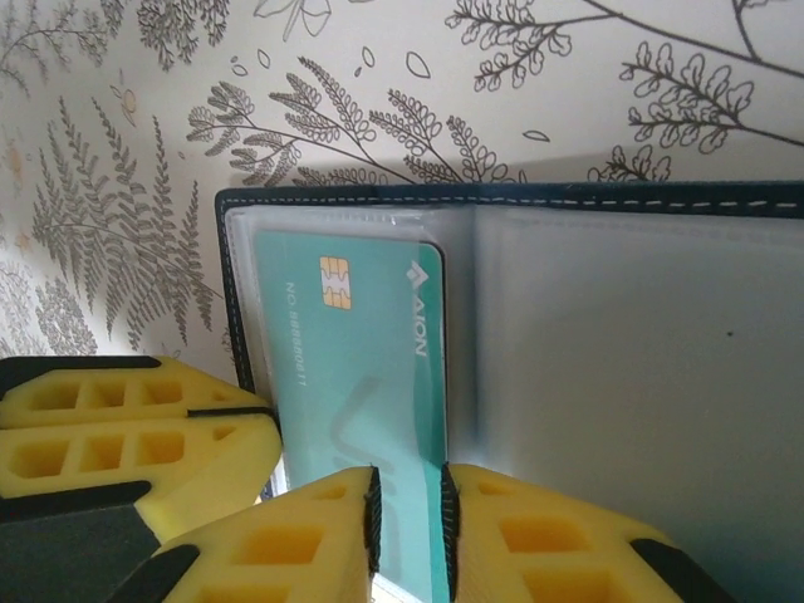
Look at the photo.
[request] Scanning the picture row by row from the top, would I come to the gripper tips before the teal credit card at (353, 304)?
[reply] No.
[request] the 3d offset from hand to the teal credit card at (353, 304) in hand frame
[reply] 1.2cm left, 2.7cm up and 2.5cm forward.
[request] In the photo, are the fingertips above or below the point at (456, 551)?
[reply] Above.
